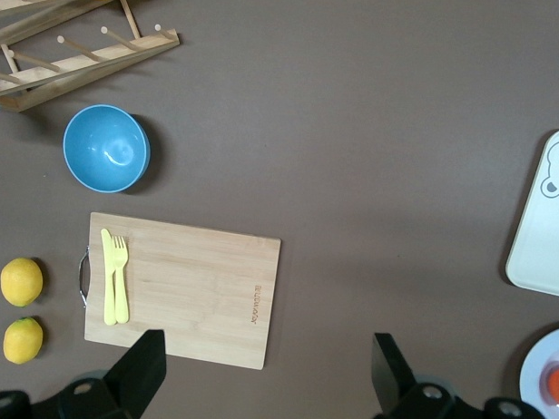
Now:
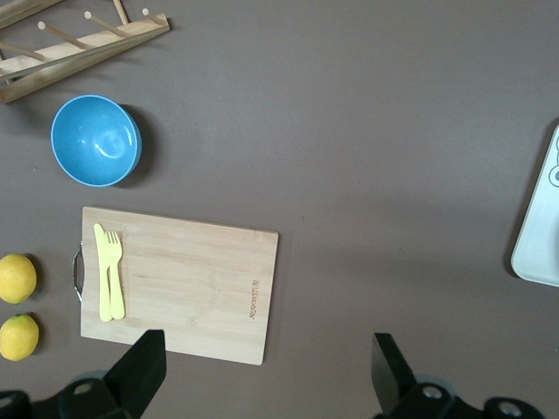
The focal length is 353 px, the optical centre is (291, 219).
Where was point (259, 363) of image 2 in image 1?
[260, 367]
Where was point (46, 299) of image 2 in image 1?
[51, 303]
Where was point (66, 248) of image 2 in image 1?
[73, 253]
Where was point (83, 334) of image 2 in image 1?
[86, 337]
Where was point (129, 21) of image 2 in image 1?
[141, 35]
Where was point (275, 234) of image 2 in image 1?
[277, 241]
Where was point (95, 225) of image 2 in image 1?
[102, 230]
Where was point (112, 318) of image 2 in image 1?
[117, 322]
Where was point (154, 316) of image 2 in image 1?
[158, 321]
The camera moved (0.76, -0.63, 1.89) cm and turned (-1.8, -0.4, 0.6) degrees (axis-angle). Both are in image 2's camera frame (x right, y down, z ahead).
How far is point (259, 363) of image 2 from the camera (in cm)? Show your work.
Match in image 1: (260, 367)
Lens distortion: small
Corrected for the turn = (260, 367) rotated by (1.8, 0.4, -0.6) degrees = (264, 354)
Disparity in y = 354 − 363 = -9 px, too small to triangulate
Depth by eye ≈ 61.7 cm
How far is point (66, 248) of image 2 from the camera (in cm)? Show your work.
Match in image 1: (73, 253)
Lens distortion: small
Corrected for the turn = (73, 253) rotated by (1.8, 0.4, -0.6) degrees = (77, 244)
Disparity in x = 77 − 66 = 11 px
Pixels from centre = 77 − 291 = -214 px
Depth = (focal length × move right − pixels from centre × move ahead) / disparity = (353 × 0.76 − (-214) × 1.89) / 11 = (268.28 − (-404.46)) / 11 = 672.74 / 11 = 61.2 cm
